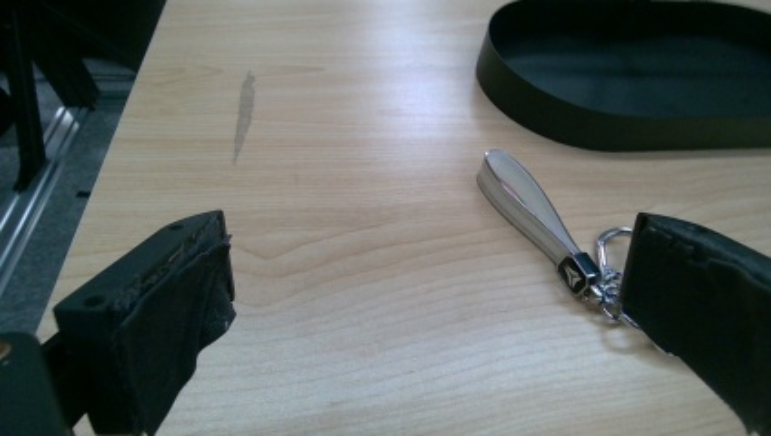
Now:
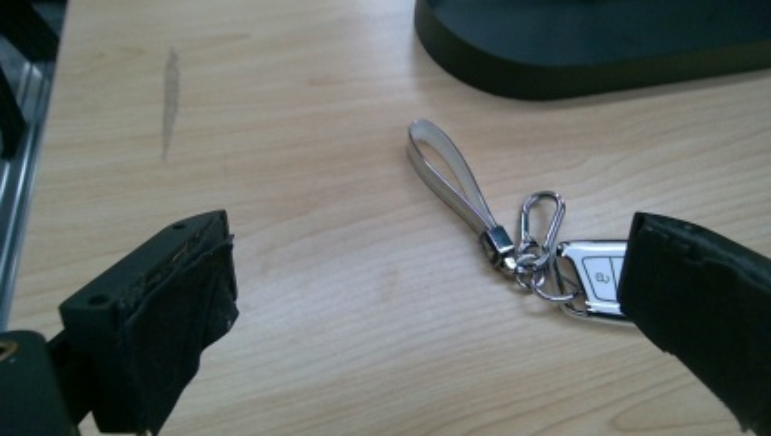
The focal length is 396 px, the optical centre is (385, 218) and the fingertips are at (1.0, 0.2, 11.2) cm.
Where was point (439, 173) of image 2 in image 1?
[518, 198]
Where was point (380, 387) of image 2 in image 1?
[463, 413]
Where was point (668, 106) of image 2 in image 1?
[722, 167]
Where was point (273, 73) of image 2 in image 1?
[345, 101]
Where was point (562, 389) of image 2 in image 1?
[666, 435]
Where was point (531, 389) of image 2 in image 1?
[632, 432]
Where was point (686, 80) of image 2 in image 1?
[734, 148]
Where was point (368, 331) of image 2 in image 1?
[447, 351]
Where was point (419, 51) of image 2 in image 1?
[481, 98]
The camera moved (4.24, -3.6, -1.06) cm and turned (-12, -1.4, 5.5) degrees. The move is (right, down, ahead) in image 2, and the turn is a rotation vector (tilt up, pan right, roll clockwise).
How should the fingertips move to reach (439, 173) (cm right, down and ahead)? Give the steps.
Same point in image 1: (518, 198)
Lens distortion: small
With the camera's turn undone = (518, 198) rotated by (12, 1.4, -5.5) degrees = (527, 98)
Parallax in x = 527 - 439 = 88 px
Pixels from centre = 527 - 385 = 142 px
Depth = (focal length * move right - pixels from centre * move ahead) / parallax = (396 * 4.24 - 142 * (-1.06)) / 88 = (1679.04 - (-150.52)) / 88 = 1829.56 / 88 = 20.8 cm
Right of the camera = (x - centre x) * depth / focal length = (439 - 385) * 20.8 / 396 = 2.8 cm
Down from the camera = (y - centre y) * depth / focal length = (173 - 218) * 20.8 / 396 = -2.4 cm
From the fingertips = (right, down, depth) - fingertips = (2.8, -2.4, 20.8) - (1.0, 0.2, 11.2) = (1.8, -2.6, 9.6) cm
Between the fingers? no
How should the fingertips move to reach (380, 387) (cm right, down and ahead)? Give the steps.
Same point in image 1: (463, 413)
Lens distortion: small
With the camera's turn undone = (463, 413) rotated by (12, 1.4, -5.5) degrees = (480, 311)
Parallax in x = 480 - 380 = 100 px
Pixels from centre = 480 - 385 = 95 px
Depth = (focal length * move right - pixels from centre * move ahead) / parallax = (396 * 4.24 - 95 * (-1.06)) / 100 = (1679.04 - (-100.7)) / 100 = 1779.74 / 100 = 17.8 cm
Right of the camera = (x - centre x) * depth / focal length = (380 - 385) * 17.8 / 396 = -0.2 cm
Down from the camera = (y - centre y) * depth / focal length = (387 - 218) * 17.8 / 396 = 7.6 cm
From the fingertips = (right, down, depth) - fingertips = (-0.2, 7.6, 17.8) - (1.0, 0.2, 11.2) = (-1.2, 7.4, 6.6) cm
Between the fingers? no
